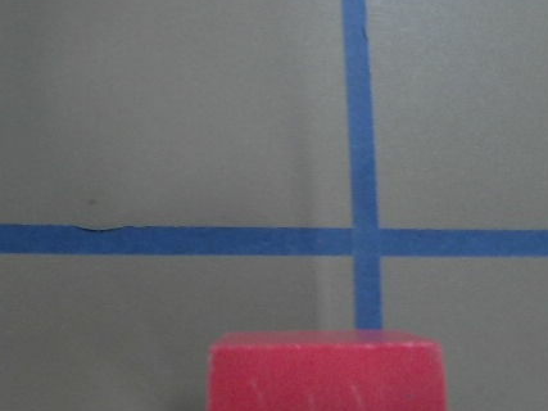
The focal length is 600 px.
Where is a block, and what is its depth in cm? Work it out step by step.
Position in the image: (347, 383)
Edge pixels: (209, 383), (444, 383)
Apparent span = 444 - 209 = 235 px
Real span ~ 5.3 cm
Depth = focal length * real span / apparent span = 600 * 5.3 / 235 = 13.5 cm
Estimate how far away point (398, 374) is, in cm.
13.4
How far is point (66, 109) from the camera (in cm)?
21.5
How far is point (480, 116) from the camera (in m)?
0.23
